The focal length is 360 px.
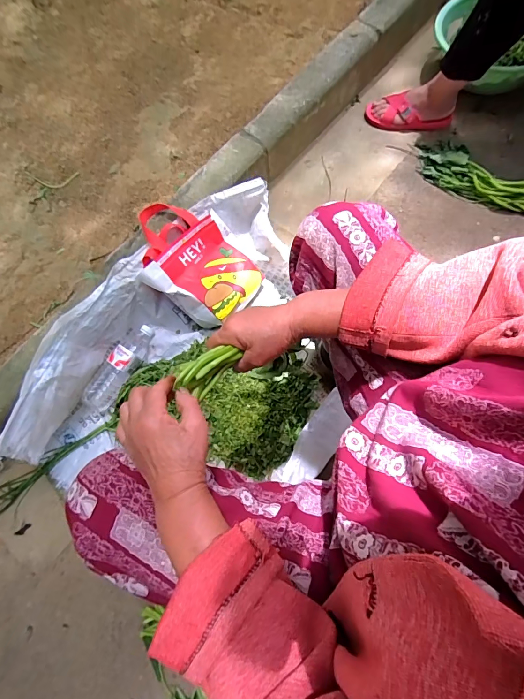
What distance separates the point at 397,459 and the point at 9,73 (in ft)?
5.33

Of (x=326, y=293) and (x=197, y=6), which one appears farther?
(x=197, y=6)

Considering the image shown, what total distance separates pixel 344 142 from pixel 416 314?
2.977ft

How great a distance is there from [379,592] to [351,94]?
1.26 metres

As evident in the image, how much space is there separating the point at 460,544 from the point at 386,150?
3.594 feet

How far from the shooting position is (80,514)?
1.150 ft

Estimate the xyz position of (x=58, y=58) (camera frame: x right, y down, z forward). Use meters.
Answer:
(-0.675, -0.964, 1.203)

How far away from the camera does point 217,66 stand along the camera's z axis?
1.11 meters

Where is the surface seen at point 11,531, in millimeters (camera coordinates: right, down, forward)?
(-527, 383, 763)

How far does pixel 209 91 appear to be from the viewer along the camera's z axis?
1.07 meters

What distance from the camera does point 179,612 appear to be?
0.920 ft

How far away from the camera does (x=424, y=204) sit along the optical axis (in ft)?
3.12

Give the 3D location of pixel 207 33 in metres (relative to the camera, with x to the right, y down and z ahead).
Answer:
(-0.175, -1.019, 1.167)

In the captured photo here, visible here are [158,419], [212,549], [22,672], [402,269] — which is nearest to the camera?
[212,549]

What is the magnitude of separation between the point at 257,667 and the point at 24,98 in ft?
5.05

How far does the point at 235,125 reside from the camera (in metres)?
1.03

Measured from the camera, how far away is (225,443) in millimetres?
777

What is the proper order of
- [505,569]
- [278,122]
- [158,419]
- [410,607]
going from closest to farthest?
[505,569]
[410,607]
[158,419]
[278,122]

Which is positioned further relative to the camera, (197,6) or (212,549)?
(197,6)

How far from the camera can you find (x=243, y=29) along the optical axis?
1169mm

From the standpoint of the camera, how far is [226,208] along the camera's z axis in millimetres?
874

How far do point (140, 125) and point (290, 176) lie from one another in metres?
0.47
